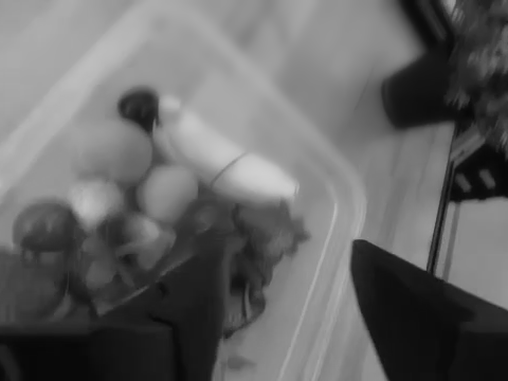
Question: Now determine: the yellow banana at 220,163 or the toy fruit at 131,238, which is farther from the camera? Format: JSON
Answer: {"value": "yellow banana"}

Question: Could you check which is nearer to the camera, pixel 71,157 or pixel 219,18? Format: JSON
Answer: {"value": "pixel 71,157"}

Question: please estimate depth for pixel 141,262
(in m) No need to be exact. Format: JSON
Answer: {"value_m": 0.16}

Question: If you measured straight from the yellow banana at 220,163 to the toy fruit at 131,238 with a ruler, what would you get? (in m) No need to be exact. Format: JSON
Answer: {"value_m": 0.06}

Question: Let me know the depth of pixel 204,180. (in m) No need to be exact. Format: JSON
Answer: {"value_m": 0.20}

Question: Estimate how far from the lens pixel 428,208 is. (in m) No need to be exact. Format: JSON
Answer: {"value_m": 0.40}

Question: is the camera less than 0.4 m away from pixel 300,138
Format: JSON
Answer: {"value": true}

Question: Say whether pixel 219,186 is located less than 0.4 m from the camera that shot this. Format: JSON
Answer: {"value": true}

